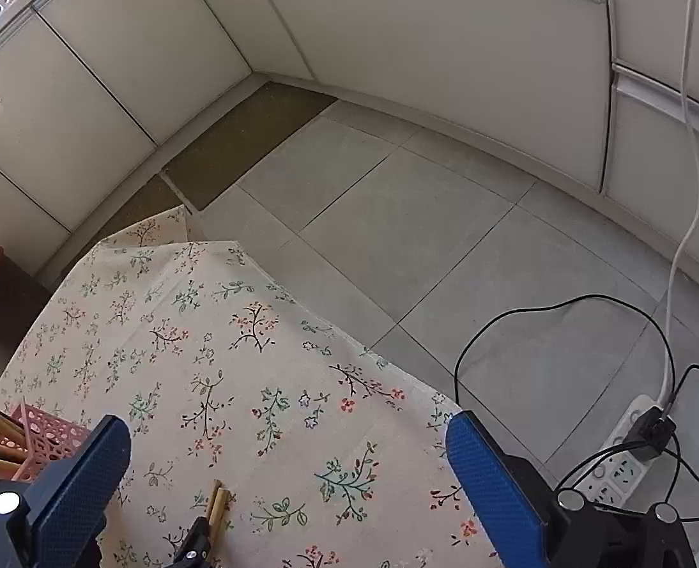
Q1. From the camera, how far is the surface at (365,193)?
A1. Measured from the camera, the surface at (365,193) is 76.1 cm away.

Q2. Can you see whether the surface at (363,381) or the surface at (386,238) is farther from the camera?
A2. In this photo, of the surface at (363,381) and the surface at (386,238), the more distant one is the surface at (386,238).

Q3. Give me the depth of the surface at (35,245).
A3. Looking through the camera, the surface at (35,245) is about 96.5 cm away.

Q4. Could you tell me how far apart the surface at (349,365) and the surface at (386,238) really are?
A4. The actual distance between the surface at (349,365) and the surface at (386,238) is close to 41.3 cm.

Q5. Is it the case that the surface at (349,365) is closer to the camera than the surface at (112,95)? True or false?
A5. true

